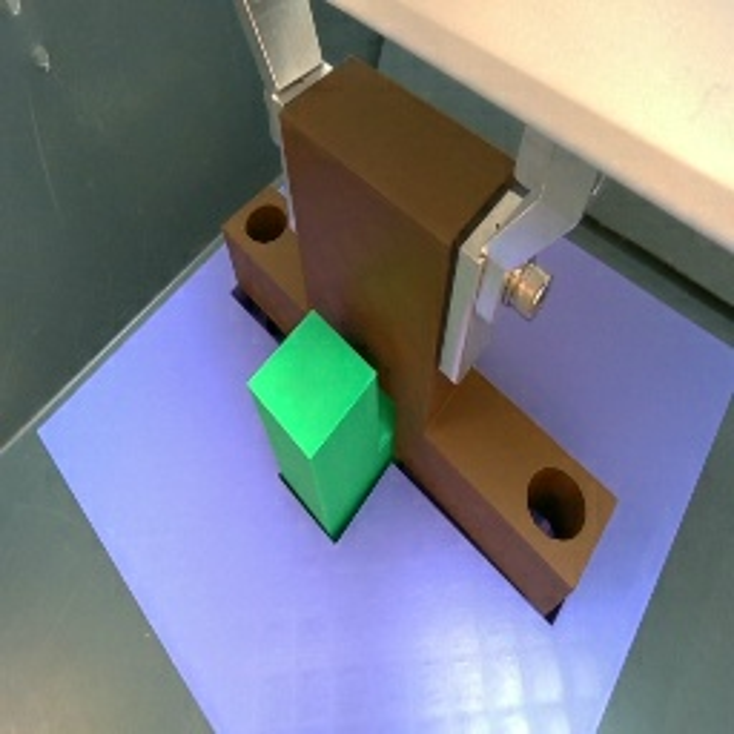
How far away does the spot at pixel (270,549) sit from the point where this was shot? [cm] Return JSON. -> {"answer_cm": 17.6}
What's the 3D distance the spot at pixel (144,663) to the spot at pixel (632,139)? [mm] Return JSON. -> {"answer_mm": 241}
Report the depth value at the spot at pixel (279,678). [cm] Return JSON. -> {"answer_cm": 15.8}
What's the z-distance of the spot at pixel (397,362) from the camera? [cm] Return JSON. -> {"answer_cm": 14.7}
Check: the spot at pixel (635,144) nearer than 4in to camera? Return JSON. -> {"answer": true}
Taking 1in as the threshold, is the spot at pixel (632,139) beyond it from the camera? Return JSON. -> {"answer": true}
